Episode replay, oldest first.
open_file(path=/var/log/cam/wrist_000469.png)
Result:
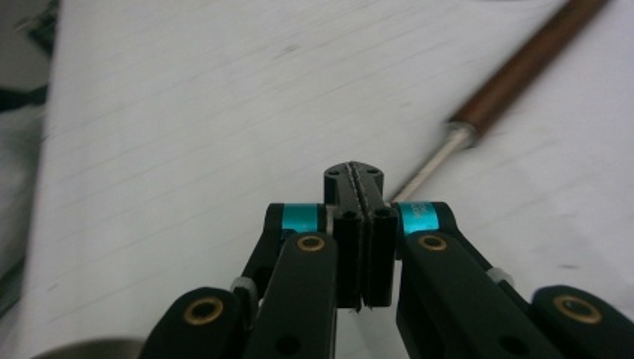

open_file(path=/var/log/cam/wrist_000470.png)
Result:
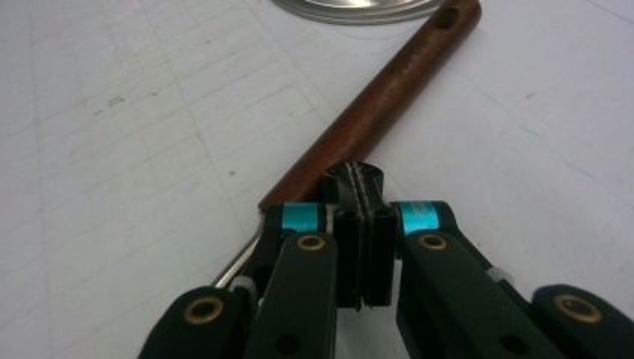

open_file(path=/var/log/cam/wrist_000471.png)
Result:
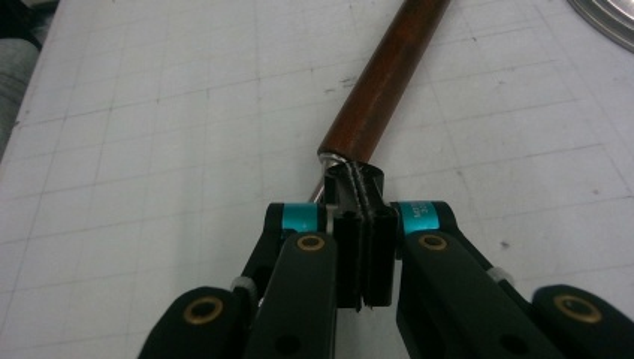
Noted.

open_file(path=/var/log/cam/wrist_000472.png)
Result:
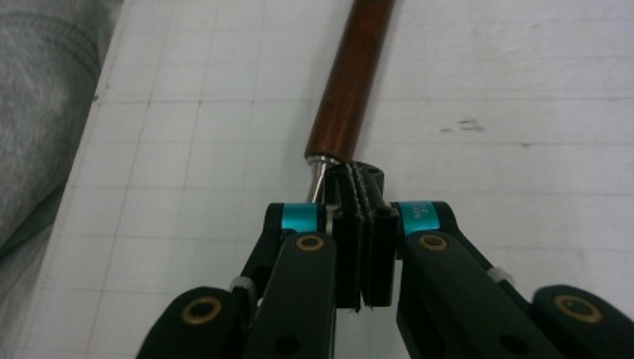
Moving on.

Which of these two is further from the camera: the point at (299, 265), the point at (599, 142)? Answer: the point at (599, 142)
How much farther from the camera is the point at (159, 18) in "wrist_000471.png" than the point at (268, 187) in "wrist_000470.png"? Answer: 0.058 meters
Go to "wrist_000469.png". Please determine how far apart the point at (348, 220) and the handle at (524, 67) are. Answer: 0.130 meters
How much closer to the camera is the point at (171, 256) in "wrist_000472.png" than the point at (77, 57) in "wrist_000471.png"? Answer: 0.053 meters
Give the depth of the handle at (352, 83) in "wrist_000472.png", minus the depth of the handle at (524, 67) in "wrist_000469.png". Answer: -0.022 meters
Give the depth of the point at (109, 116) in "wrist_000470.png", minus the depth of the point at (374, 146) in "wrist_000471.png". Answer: 0.049 meters
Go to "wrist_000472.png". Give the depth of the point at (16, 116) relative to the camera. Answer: 0.170 meters
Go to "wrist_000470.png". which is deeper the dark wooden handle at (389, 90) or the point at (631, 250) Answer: the dark wooden handle at (389, 90)
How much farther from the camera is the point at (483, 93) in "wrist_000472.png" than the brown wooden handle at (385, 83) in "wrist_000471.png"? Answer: 0.030 meters
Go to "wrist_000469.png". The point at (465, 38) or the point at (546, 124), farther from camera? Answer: the point at (465, 38)
